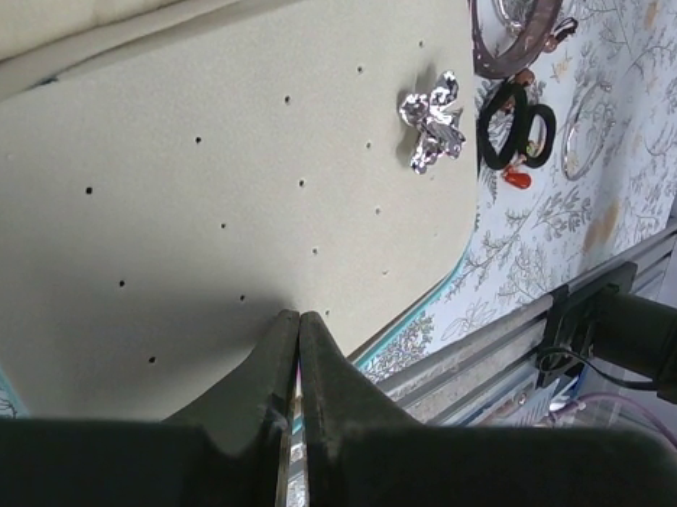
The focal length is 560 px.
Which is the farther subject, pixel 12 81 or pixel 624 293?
pixel 624 293

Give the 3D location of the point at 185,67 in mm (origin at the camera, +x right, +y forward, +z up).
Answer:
(-30, 107, 36)

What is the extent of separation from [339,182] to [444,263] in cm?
6.7

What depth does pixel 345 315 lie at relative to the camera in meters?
0.165

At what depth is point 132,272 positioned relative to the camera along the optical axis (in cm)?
11.0

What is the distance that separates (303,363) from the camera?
0.109 meters

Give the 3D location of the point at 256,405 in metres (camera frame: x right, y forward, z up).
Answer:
(-0.012, 0.084, -0.023)

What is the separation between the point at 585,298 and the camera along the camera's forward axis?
1.538 feet

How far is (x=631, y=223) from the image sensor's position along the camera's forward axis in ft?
1.793

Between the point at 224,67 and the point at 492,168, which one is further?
the point at 492,168

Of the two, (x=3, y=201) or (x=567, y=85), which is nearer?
(x=3, y=201)

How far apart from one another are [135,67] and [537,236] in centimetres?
31.7

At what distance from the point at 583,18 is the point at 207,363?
301 millimetres

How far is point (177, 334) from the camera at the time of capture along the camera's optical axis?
0.402 ft

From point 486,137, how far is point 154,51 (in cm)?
19.9

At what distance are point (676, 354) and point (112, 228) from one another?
1.511ft

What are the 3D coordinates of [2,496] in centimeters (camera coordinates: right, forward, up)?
(-1.9, 3.1, -1.4)

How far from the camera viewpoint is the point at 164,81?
0.343ft

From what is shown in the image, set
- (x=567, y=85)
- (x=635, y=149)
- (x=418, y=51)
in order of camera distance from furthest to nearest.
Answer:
(x=635, y=149) > (x=567, y=85) > (x=418, y=51)

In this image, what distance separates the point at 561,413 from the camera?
538 millimetres

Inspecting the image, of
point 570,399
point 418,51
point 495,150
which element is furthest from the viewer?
point 570,399

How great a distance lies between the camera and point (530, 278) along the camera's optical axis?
38.4 centimetres

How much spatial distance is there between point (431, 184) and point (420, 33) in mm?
45
